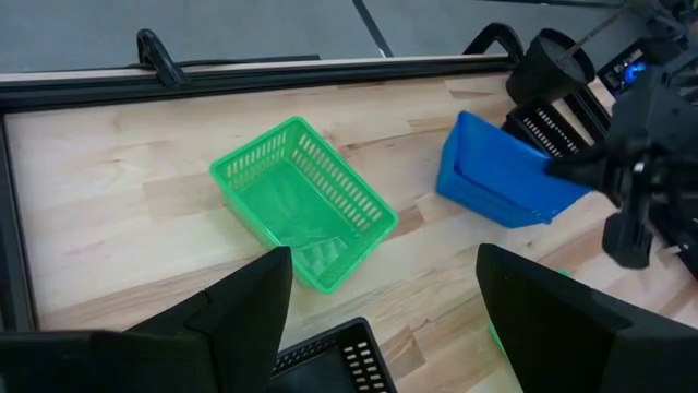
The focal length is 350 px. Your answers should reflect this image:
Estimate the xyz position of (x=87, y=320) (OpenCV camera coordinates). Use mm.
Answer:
(-204, 93, 269)

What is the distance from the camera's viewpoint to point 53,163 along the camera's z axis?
1.008ft

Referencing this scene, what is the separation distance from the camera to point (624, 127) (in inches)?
11.59

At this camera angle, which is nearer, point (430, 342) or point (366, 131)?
point (430, 342)

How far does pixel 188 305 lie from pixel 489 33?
0.76m

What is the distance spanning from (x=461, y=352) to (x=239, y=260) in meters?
0.25

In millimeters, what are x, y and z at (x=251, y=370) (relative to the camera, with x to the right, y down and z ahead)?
(-22, 37, 76)

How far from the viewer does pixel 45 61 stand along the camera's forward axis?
1.14 m

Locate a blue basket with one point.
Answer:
(496, 174)

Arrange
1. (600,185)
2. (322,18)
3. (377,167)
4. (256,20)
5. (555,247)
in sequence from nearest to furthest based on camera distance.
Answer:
1. (600,185)
2. (377,167)
3. (555,247)
4. (256,20)
5. (322,18)

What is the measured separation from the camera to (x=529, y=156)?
1.330 feet

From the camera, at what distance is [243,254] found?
0.34 m

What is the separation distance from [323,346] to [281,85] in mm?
308

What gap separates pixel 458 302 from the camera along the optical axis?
40.5 cm

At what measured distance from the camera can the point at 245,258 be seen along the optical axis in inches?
13.23

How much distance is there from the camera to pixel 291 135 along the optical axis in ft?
1.21

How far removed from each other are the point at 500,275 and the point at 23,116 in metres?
0.41

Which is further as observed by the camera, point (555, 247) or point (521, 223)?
point (555, 247)
